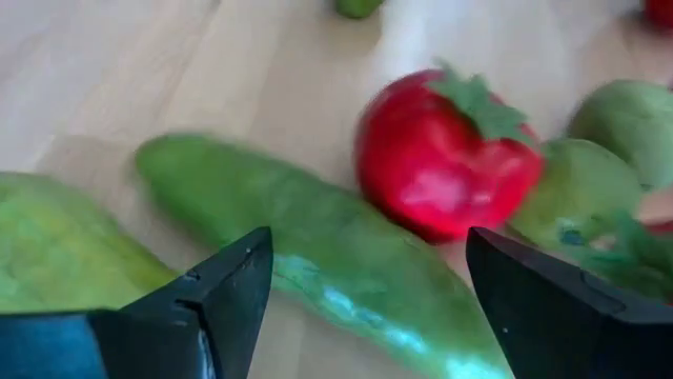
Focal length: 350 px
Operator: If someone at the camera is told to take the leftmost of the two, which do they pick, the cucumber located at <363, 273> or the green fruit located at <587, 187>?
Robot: the cucumber
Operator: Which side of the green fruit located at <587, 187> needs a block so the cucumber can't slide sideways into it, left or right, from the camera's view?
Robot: left
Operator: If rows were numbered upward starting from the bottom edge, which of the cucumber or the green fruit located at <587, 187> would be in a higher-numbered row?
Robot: the green fruit
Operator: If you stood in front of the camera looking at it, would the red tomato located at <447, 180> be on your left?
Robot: yes
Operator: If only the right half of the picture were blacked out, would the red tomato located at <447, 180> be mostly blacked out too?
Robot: yes
